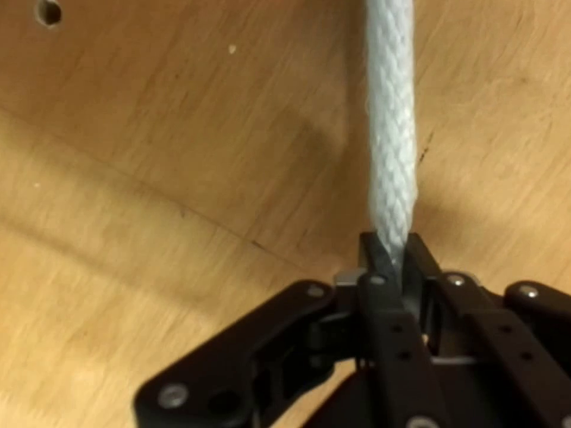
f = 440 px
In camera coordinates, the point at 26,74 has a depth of 0.174 metres.
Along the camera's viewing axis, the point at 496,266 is 0.194 metres out.
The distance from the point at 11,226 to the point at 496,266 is 0.210 metres.
